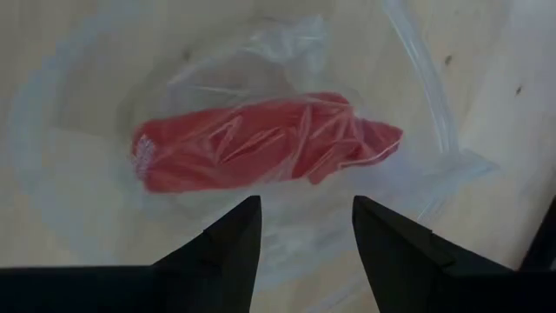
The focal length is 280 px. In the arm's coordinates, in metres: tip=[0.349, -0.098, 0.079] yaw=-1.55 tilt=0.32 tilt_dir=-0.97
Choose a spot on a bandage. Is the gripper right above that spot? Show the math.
Bandage: pixel (261, 143)
Spot straight below the gripper: (270, 170)
Offset right in the picture ≈ -0.006 m
Offset up in the picture ≈ 0.016 m
Picture right, in the arm's axes = (cos(yaw), sin(yaw)) = (cos(-1.55), sin(-1.55)) = (0.021, -1.000)
Picture up, in the arm's axes = (-sin(yaw), cos(yaw)) = (1.000, 0.021)
Move = offset right × picture right + offset up × picture up = -0.006 × (0.021, -1.000) + 0.016 × (1.000, 0.021) = (0.016, 0.006) m
New position = tip + move = (0.349, -0.098) + (0.016, 0.006) = (0.365, -0.092) m
Distance to move = √(0.016² + 0.006²) = 0.017 m
Lined up (within 0.02 m)? 0.017 < 0.02, so yes
